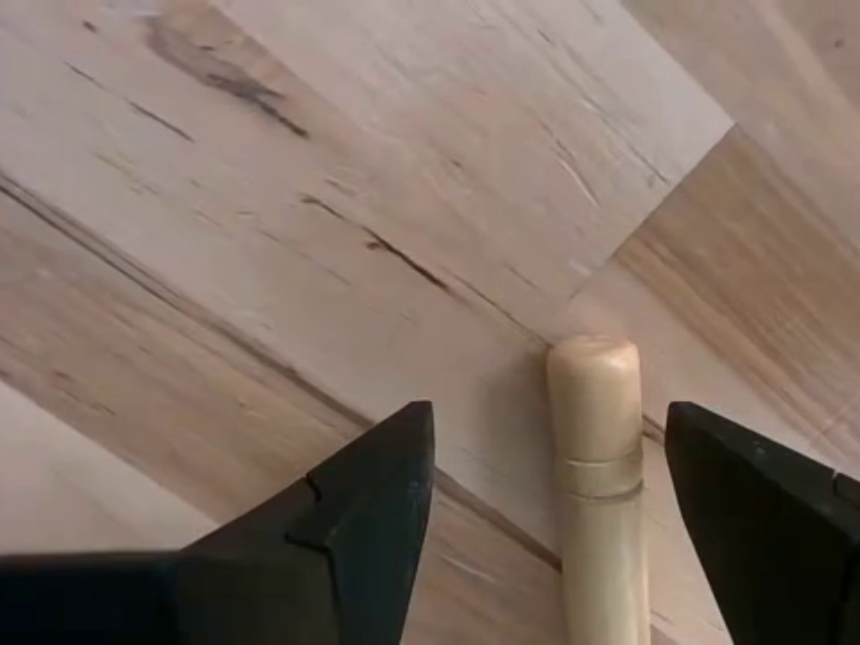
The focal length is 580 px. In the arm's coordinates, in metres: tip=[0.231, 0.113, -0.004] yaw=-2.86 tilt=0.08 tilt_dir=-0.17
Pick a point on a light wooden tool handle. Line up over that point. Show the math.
Light wooden tool handle: pixel (597, 470)
Spot straight below the gripper: (562, 421)
Error right in the image ≈ 0.007 m
Error up in the image ≈ -0.007 m
Image right, in the arm's axes = (cos(yaw), sin(yaw)) = (cos(-2.86), sin(-2.86)) = (-0.961, -0.278)
Image up, in the arm's axes = (-sin(yaw), cos(yaw)) = (0.278, -0.961)
Move = error right · image right + error up · image up = 0.007 · (-0.961, -0.278) + (-0.007) · (0.278, -0.961) = (-0.009, 0.005) m
Goal = tip + move = (0.231, 0.113) + (-0.009, 0.005) = (0.222, 0.118) m
Distance to move = √((-0.009)² + 0.005²) = 0.010 m
Lined up before moving (within 0.02 m)? 0.010 < 0.02, so yes
